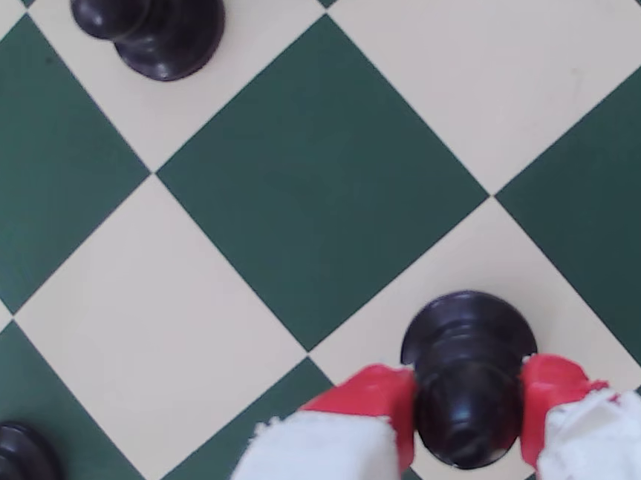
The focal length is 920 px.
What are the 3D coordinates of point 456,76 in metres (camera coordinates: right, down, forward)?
(0.020, -0.024, 0.132)

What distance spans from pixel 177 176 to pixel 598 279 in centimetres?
6.6

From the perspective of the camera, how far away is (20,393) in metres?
0.150

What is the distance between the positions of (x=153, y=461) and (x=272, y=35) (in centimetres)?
7.2

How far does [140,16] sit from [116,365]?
2.34 inches

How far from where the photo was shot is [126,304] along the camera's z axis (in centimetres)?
14.5

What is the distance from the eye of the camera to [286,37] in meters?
0.136

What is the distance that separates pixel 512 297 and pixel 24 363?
3.27 inches

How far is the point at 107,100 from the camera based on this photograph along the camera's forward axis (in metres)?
0.142

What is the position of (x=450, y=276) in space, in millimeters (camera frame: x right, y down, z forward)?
(19, 5, 135)

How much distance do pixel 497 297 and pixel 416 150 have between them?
0.025m

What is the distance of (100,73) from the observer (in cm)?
14.2

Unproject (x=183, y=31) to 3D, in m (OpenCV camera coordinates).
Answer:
(-0.021, -0.030, 0.130)

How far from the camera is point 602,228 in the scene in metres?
0.131

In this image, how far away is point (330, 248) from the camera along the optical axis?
0.453 feet

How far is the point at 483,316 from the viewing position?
12.7 centimetres

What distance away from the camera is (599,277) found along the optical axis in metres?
0.131
